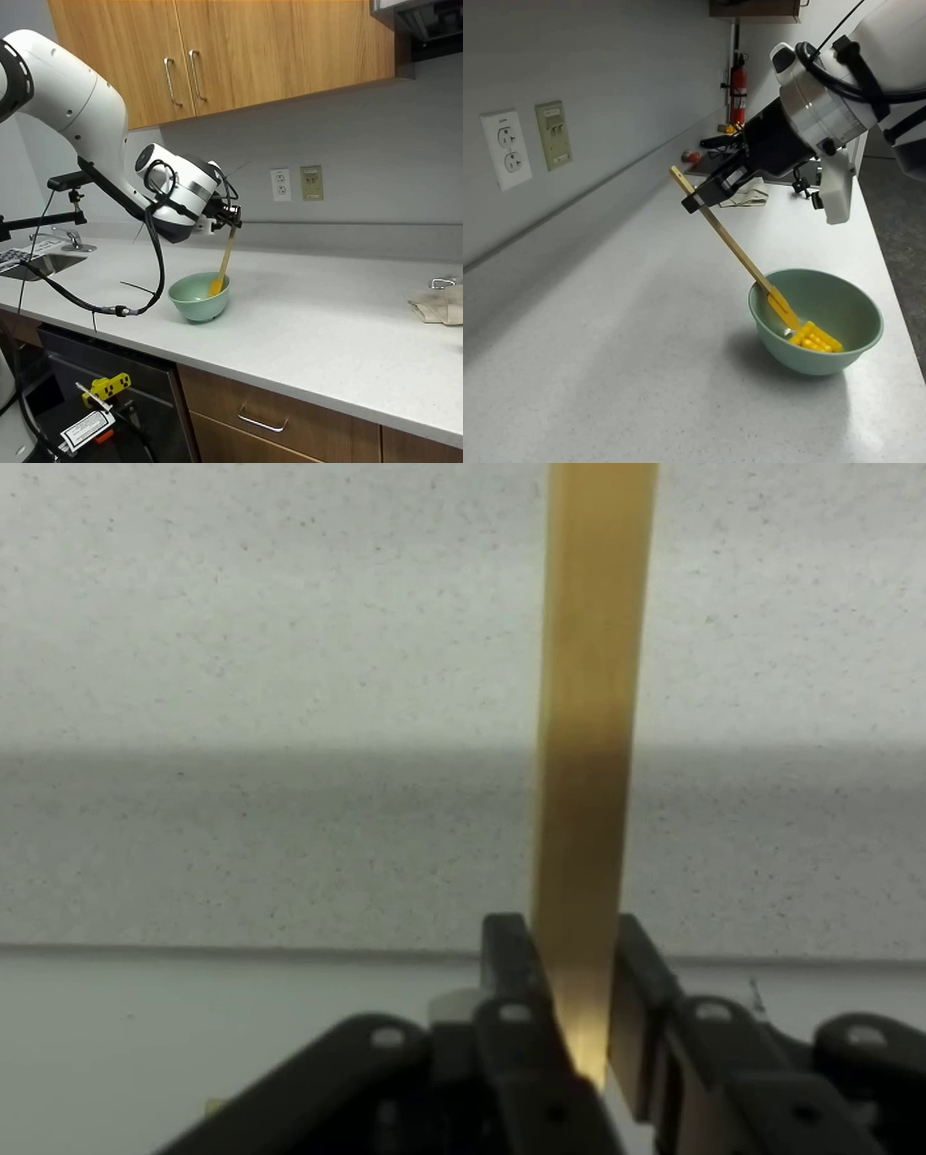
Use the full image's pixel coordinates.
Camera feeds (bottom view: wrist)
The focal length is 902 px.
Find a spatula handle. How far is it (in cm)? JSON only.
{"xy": [593, 636], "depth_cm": 13.1}
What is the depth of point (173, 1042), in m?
0.483
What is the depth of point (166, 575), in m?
0.370
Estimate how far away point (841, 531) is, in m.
0.326
